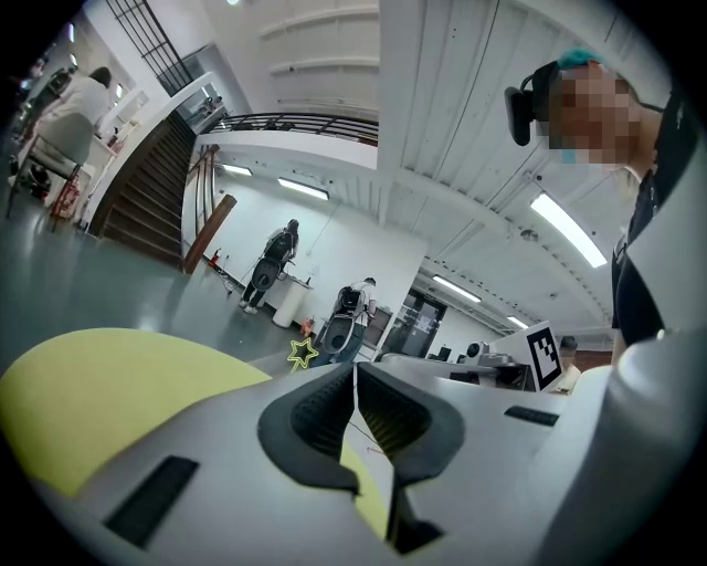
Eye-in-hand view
nearer to lens (point column 302, row 304 / point column 270, row 178) ... Point column 302, row 304.
camera depth of point column 241, row 291 ... 2.79 m.
lens-to-point column 270, row 181 distance ... 3.49 m.
